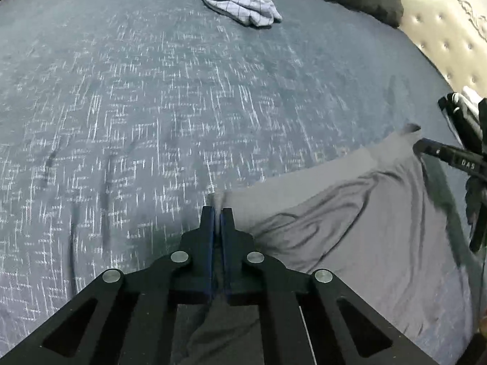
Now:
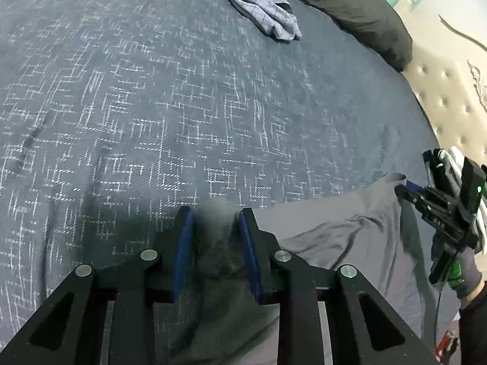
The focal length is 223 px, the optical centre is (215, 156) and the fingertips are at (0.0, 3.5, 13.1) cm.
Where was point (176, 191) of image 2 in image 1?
[176, 176]
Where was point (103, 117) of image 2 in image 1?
[107, 130]
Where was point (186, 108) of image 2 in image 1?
[176, 107]
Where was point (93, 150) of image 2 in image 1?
[102, 157]
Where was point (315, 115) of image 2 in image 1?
[308, 86]
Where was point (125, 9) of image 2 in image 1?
[109, 39]
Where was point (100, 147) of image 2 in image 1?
[107, 154]
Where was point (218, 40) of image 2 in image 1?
[198, 43]
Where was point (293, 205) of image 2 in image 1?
[290, 176]
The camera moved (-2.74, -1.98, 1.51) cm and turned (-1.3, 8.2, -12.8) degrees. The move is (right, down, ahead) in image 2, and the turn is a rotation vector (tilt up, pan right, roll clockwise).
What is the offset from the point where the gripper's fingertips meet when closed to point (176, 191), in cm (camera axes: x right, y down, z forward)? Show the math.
In image 1: (176, 176)
Lens distortion: small
With the camera's turn undone = (176, 176) rotated by (1.3, -8.2, 12.8) degrees = (139, 158)
Disparity in x = 139 - 176 = -37 px
Pixels from centre = 139 - 215 = -76 px
Depth = (focal length · move right - pixels from centre · move ahead) / disparity = (223 · (-2.74) - (-76) · 1.51) / (-37) = (-611.02 - (-114.76)) / (-37) = -496.26 / (-37) = 13.4 cm
Right of the camera = (x - centre x) · depth / focal length = (176 - 215) · 13.4 / 223 = -2.3 cm
Down from the camera = (y - centre y) · depth / focal length = (191 - 156) · 13.4 / 223 = 2.1 cm
From the fingertips = (right, down, depth) - fingertips = (-2.3, 2.1, 13.4) - (0.0, 3.5, 13.1) = (-2.3, -1.4, 0.3) cm
If I closed now, would that point be between the fingertips? maybe
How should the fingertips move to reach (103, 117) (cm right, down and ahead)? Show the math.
In image 1: (107, 130)
Lens distortion: noticeable, but triangulation still works here
With the camera's turn undone = (107, 130) rotated by (1.3, -8.2, 12.8) degrees = (74, 93)
Disparity in x = 74 - 103 = -29 px
Pixels from centre = 74 - 215 = -141 px
Depth = (focal length · move right - pixels from centre · move ahead) / disparity = (223 · (-2.74) - (-141) · 1.51) / (-29) = (-611.02 - (-212.91)) / (-29) = -398.11 / (-29) = 13.7 cm
Right of the camera ≈ -7.6 cm
Down from the camera ≈ -2.7 cm
From the fingertips = (right, down, depth) - fingertips = (-7.6, -2.7, 13.7) - (0.0, 3.5, 13.1) = (-7.6, -6.2, 0.6) cm
If I closed now, would that point be between the fingertips? no
